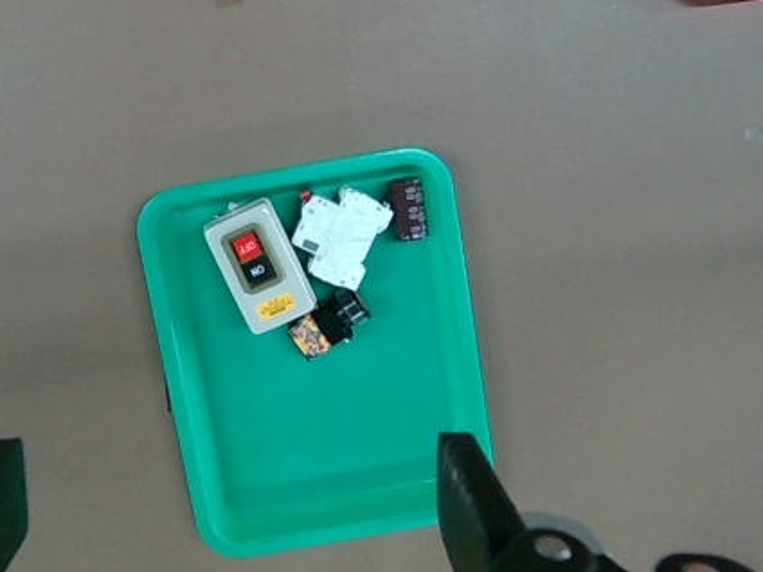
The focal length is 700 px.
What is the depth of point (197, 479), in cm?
60.3
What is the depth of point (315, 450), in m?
0.628
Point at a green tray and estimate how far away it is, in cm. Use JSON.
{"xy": [303, 452], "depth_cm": 62.8}
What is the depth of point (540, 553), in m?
0.102
